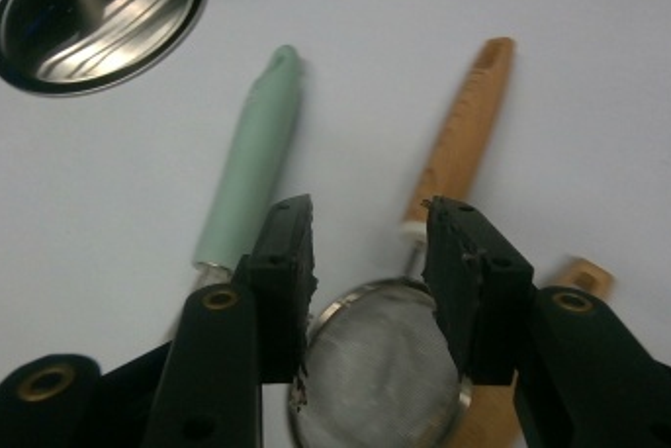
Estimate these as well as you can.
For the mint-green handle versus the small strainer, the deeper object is the mint-green handle.
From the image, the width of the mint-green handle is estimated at 2.5 cm.
